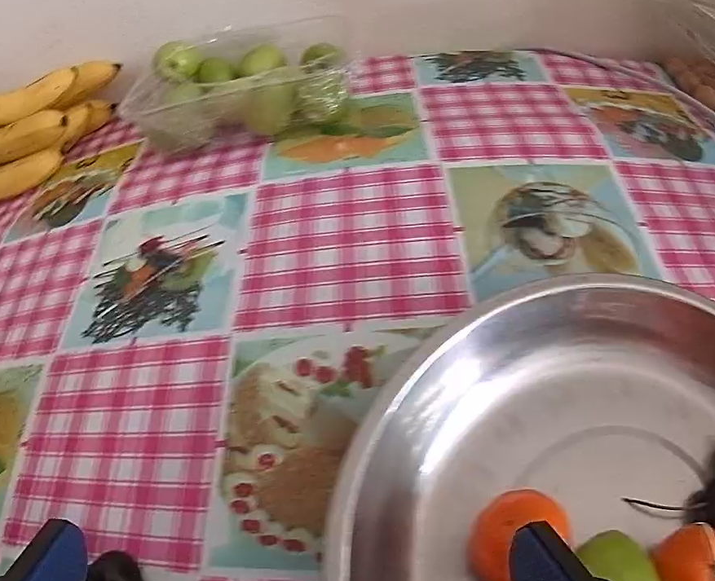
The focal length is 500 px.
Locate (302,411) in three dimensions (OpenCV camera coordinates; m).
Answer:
(-0.024, 0.054, 0.217)

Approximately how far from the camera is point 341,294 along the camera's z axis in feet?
0.851

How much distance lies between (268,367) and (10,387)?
174mm

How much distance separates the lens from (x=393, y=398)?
181mm

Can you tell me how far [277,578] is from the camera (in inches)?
6.67

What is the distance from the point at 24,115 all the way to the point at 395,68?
35.0cm

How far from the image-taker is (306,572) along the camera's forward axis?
0.170 meters

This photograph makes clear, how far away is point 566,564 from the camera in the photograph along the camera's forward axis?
0.080 meters

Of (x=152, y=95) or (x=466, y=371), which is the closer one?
(x=466, y=371)

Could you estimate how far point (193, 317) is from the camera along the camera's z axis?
26.4cm

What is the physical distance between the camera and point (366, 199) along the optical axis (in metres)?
0.305

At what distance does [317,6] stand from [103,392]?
378 mm

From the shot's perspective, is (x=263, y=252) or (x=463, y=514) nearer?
(x=463, y=514)

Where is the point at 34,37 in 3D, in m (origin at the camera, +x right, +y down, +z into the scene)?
(-0.319, -0.287, 0.398)

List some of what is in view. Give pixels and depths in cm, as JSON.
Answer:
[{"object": "steel plate", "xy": [378, 473], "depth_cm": 17.0}, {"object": "dark plum", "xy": [116, 579], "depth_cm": 15.6}, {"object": "green fruit", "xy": [623, 570], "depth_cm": 12.7}]

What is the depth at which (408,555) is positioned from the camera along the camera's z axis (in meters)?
0.167

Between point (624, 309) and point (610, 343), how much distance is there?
0.057 ft

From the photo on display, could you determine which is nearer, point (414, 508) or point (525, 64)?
point (414, 508)
